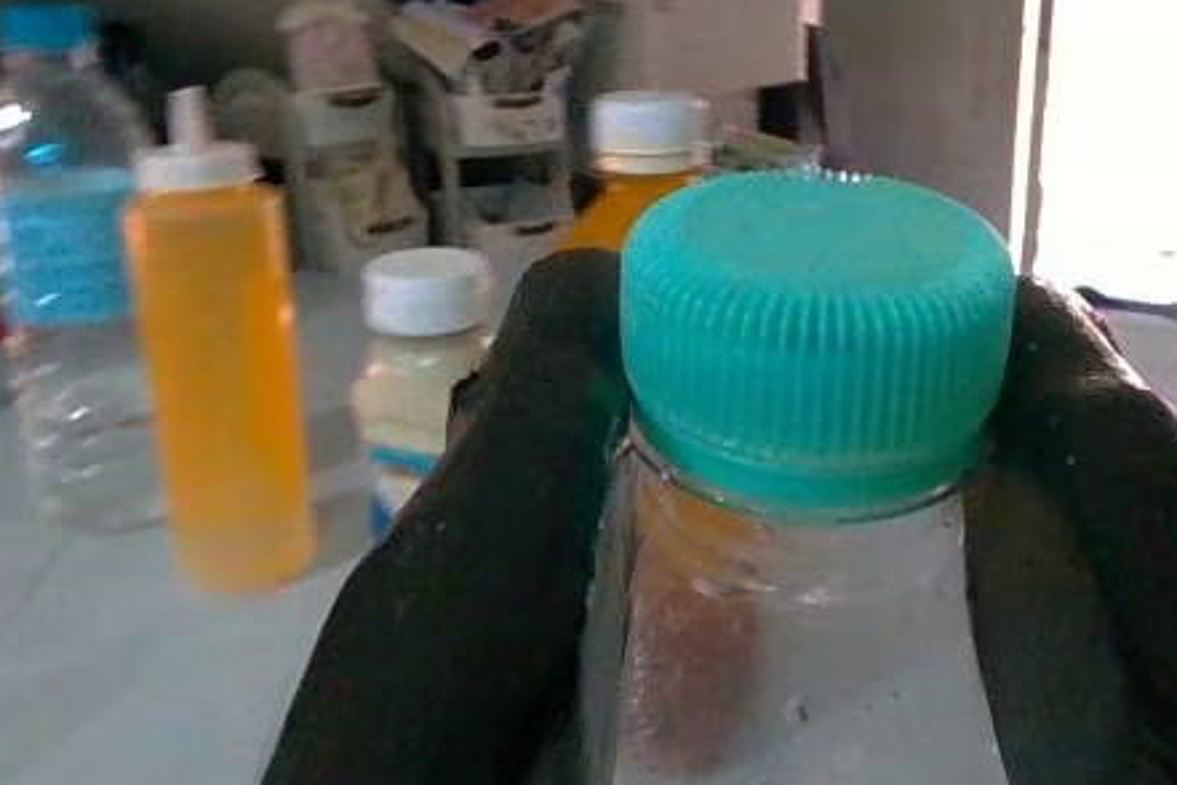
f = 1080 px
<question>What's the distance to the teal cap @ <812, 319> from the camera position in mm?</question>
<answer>approximately 70 millimetres</answer>
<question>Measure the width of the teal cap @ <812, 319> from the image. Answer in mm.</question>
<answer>approximately 27 millimetres</answer>
